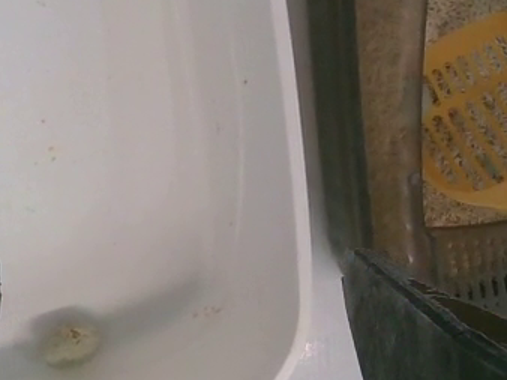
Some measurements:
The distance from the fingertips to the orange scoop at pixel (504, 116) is 28.2 cm.
